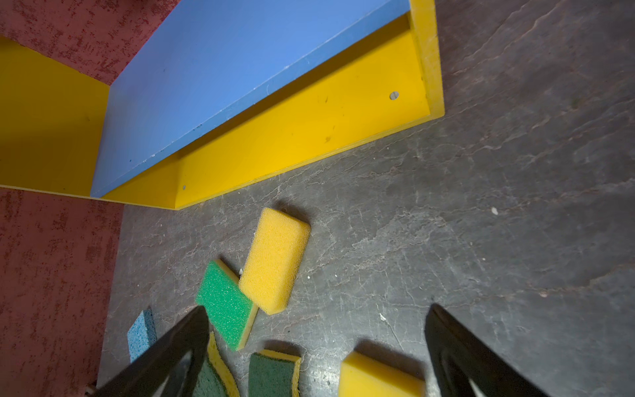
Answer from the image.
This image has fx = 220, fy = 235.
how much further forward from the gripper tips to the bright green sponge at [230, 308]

15.3 cm

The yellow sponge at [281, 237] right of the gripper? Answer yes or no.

no

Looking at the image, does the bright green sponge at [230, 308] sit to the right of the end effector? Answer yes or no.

no

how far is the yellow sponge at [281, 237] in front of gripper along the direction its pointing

16.7 cm

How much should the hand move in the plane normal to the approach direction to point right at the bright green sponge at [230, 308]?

12.0 cm to the left, 18.8 cm down

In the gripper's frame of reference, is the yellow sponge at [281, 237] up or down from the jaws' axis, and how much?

8.4 cm down

